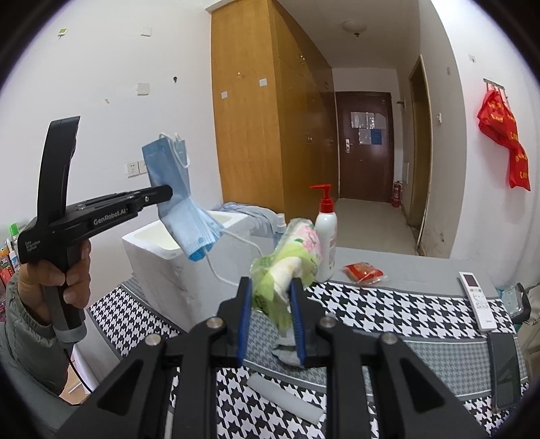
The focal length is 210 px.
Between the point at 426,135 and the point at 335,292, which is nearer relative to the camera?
the point at 335,292

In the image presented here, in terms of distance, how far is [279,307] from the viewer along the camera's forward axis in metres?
0.101

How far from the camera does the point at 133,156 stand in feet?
3.239

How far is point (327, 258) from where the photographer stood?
397 mm

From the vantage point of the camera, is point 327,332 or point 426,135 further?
point 426,135

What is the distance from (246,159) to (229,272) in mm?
1373

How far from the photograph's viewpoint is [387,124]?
2.843 meters

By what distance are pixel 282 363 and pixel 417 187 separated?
276.4 centimetres

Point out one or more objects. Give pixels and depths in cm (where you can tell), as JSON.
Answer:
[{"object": "mask", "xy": [179, 196], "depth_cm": 22.6}, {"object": "box", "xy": [152, 250], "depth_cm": 25.2}, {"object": "white remote", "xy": [476, 301]}, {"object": "houndstooth cloth", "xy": [388, 307], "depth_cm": 31.7}, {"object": "white roll", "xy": [284, 395], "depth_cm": 19.4}, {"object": "dark phone", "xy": [505, 368]}]

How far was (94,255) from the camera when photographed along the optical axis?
833 millimetres

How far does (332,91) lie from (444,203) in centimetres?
284.1

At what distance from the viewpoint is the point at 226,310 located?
8.5 cm

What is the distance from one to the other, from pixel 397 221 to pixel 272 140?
2199 mm

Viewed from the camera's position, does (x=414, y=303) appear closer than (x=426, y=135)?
Yes

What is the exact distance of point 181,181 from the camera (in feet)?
0.723

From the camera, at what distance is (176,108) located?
117.5 cm

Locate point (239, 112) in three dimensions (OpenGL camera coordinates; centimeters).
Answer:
(-23.7, 90.6, -140.9)

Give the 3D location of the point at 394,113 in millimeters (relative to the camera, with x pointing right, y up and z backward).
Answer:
(2158, 2012, -2691)
